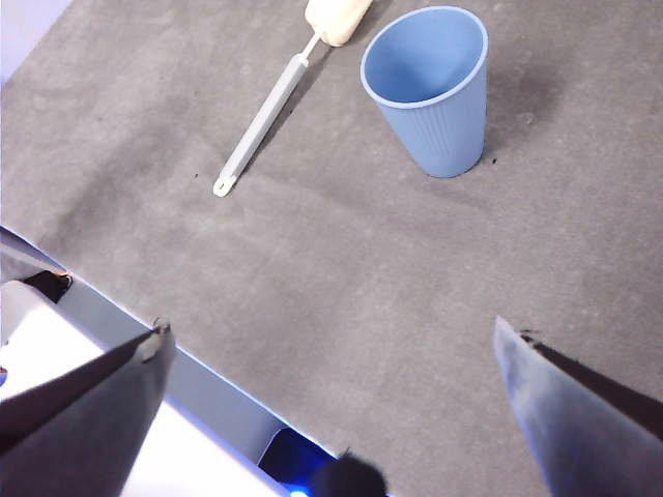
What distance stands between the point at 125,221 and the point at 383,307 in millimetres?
308

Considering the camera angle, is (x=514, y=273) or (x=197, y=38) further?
(x=197, y=38)

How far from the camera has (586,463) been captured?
0.314 ft

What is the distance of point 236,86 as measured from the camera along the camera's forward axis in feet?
1.717

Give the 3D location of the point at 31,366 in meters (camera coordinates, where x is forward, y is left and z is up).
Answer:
(0.465, 0.306, -0.118)

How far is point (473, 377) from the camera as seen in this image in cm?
31.6

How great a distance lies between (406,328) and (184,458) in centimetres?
20.3

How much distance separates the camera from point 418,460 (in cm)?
30.9

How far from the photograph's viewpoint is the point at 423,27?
0.325 m

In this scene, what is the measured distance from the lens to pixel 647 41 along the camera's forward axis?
1.202ft

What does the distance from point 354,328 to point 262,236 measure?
0.423 feet

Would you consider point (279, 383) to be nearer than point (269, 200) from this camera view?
Yes

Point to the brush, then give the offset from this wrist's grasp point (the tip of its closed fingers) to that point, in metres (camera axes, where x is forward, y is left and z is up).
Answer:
(275, 104), offset (0.341, 0.066, 0.171)

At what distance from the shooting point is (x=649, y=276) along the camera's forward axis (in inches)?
11.86

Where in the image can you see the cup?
[435,87]

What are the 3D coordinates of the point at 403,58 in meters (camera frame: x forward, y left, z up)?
(0.342, -0.046, 0.138)

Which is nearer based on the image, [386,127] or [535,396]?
[535,396]

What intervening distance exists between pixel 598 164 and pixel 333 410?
264 mm

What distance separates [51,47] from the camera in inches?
28.21
